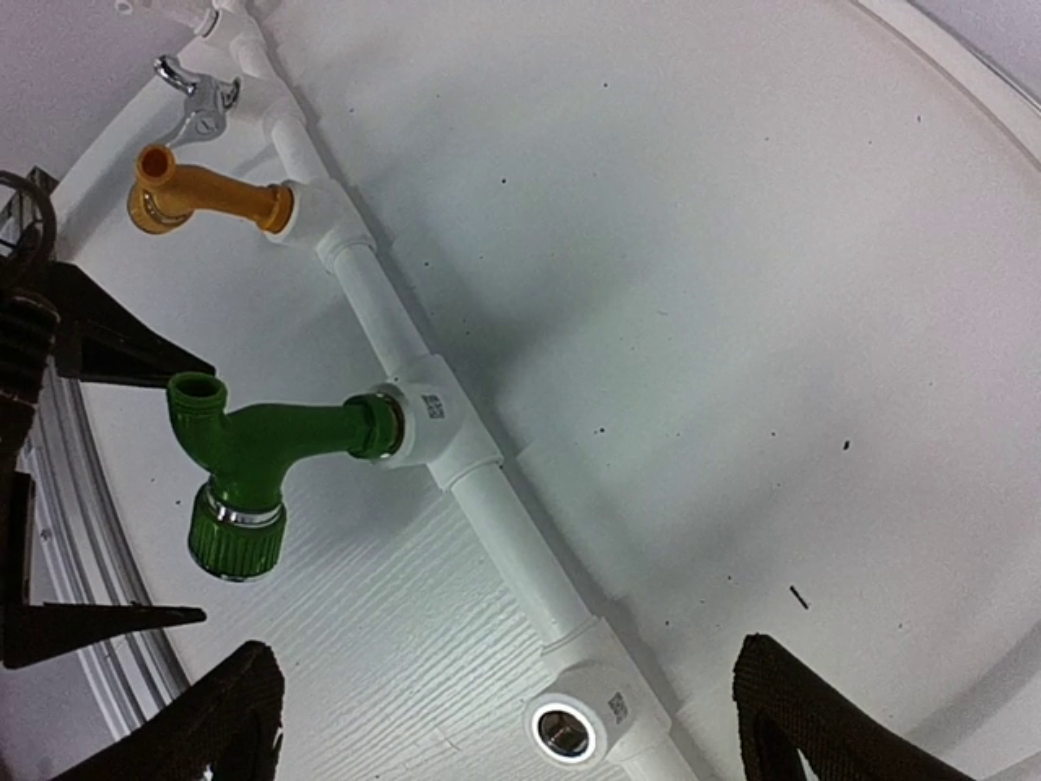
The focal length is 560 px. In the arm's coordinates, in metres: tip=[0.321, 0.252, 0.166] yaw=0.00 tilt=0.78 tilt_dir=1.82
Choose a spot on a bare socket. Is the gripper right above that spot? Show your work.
Bare socket: pixel (565, 734)
Where the gripper would land: (597, 597)
Gap right in the picture ≈ -0.008 m
Gap up in the picture ≈ -0.052 m
Picture right, in the arm's axes = (cos(yaw), sin(yaw)) = (cos(0.00), sin(0.00)) = (1.000, 0.000)
Picture up, in the arm's axes = (-sin(yaw), cos(yaw)) = (0.000, 1.000)
Move = gap right * picture right + gap up * picture up = -0.008 * (1.000, 0.000) + (-0.052) * (0.000, 1.000) = (-0.008, -0.052) m
New position = tip + move = (0.321, 0.252) + (-0.008, -0.052) = (0.313, 0.200) m
Distance to move = sqrt((-0.008)^2 + (-0.052)^2) = 0.053 m
Lined up (within 0.02 m)? 0.053 >= 0.02, so no
